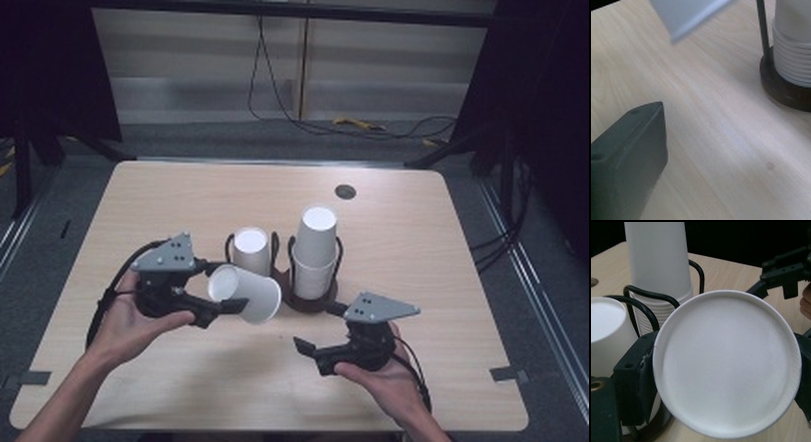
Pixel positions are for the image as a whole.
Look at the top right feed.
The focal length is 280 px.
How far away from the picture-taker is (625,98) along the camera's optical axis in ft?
0.956

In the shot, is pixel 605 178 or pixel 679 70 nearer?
pixel 605 178

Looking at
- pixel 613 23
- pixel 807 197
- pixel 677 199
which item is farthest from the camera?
pixel 613 23

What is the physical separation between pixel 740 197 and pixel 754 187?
1.2cm

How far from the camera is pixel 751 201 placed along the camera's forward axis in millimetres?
184

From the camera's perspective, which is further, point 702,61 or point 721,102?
point 702,61

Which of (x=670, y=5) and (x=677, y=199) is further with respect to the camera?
(x=677, y=199)

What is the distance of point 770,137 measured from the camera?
216mm

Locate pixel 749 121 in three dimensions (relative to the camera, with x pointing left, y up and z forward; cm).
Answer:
(-4.1, -1.0, 23.2)

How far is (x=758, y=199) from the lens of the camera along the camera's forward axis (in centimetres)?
18.4

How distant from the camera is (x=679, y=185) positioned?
0.680ft

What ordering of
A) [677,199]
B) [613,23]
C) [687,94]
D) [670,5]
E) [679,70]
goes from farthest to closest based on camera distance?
1. [613,23]
2. [679,70]
3. [687,94]
4. [677,199]
5. [670,5]

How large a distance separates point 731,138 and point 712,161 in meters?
0.025

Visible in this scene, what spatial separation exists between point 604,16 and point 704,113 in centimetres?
27.6

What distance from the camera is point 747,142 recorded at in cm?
21.8

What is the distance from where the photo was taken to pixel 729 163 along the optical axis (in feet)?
0.685

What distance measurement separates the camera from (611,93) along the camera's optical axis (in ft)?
0.991

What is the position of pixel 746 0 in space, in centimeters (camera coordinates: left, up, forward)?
(-6.3, 15.4, 38.4)

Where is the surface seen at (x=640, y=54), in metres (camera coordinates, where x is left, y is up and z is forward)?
(0.069, 0.065, 0.343)

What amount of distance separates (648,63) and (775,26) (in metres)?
0.159

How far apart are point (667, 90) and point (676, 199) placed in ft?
0.388

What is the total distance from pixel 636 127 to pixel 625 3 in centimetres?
43.4

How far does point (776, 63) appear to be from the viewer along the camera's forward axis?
0.794 ft
